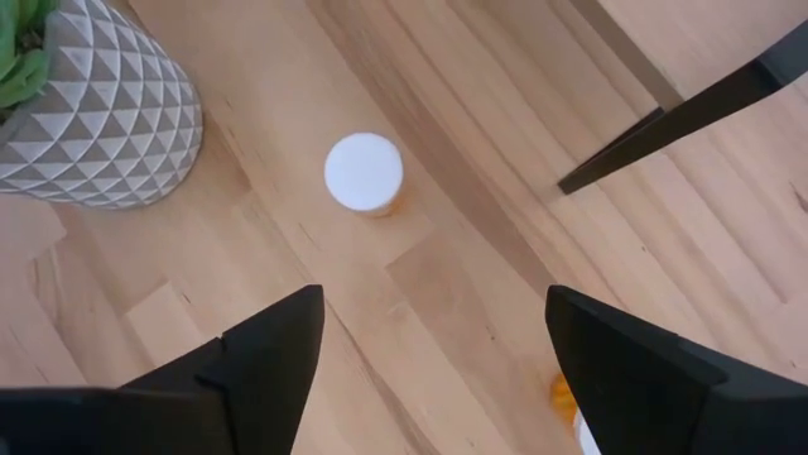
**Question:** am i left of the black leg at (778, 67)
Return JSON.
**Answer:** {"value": true}

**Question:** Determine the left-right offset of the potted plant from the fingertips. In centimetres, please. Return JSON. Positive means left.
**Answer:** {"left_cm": 17.0}

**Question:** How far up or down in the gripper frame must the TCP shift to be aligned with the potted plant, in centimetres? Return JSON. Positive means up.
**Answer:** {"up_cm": 3.8}

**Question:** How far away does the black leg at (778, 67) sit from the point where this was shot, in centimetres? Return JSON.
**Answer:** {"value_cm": 11.2}

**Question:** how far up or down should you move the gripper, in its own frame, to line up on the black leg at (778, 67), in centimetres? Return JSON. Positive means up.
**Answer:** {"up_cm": 5.8}

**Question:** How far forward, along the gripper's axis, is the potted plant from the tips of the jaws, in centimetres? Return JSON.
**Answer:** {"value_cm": 12.9}

